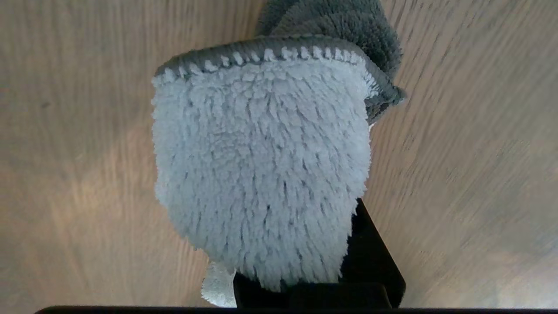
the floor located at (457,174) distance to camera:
27 cm
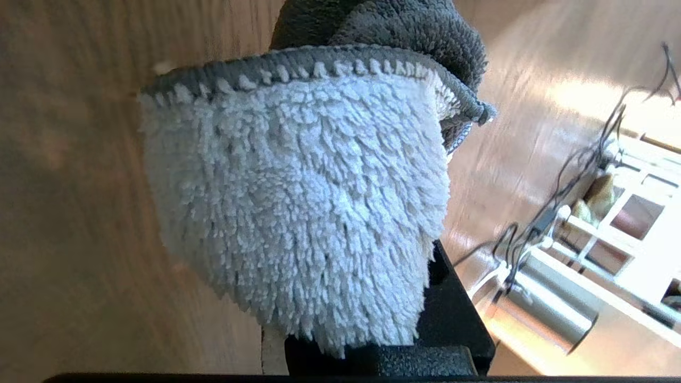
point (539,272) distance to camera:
127 cm
